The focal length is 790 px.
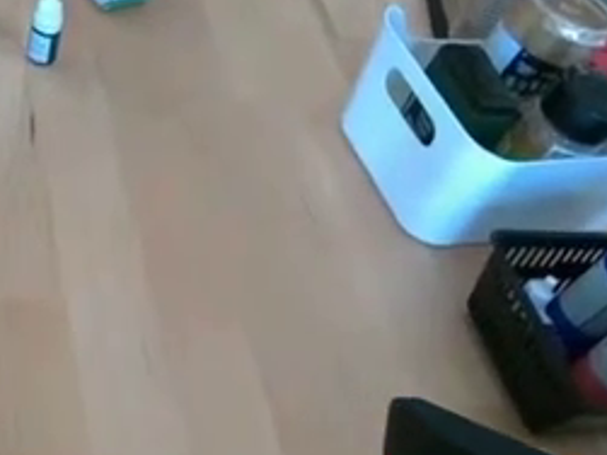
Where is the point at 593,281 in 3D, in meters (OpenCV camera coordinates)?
(0.155, 0.032, 0.478)

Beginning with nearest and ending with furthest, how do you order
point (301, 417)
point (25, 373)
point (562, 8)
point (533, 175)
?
point (25, 373) < point (301, 417) < point (533, 175) < point (562, 8)

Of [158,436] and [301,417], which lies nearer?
[158,436]

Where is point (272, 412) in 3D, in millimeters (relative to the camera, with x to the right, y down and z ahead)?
(-16, 92, 393)

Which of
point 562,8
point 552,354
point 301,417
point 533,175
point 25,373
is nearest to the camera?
point 25,373

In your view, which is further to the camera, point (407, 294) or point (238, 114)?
point (238, 114)

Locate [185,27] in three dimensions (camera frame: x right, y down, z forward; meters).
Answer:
(-0.086, -0.144, 0.576)

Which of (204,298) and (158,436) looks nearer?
(158,436)

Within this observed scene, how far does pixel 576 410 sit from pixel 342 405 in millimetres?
114

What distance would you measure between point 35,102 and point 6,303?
5.99 inches

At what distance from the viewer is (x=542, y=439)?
45.3cm

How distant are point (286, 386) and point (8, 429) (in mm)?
145

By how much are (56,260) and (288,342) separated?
0.131 m

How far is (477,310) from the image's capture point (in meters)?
0.486

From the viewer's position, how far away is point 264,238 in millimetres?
469

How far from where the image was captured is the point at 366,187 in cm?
53.7

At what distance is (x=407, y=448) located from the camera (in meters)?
0.104

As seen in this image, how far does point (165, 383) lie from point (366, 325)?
0.425 ft

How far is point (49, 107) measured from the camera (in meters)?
0.468

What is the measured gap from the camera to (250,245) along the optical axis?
461 millimetres

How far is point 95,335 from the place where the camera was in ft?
1.240

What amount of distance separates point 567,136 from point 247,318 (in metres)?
0.208

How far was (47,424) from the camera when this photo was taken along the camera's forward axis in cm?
33.6
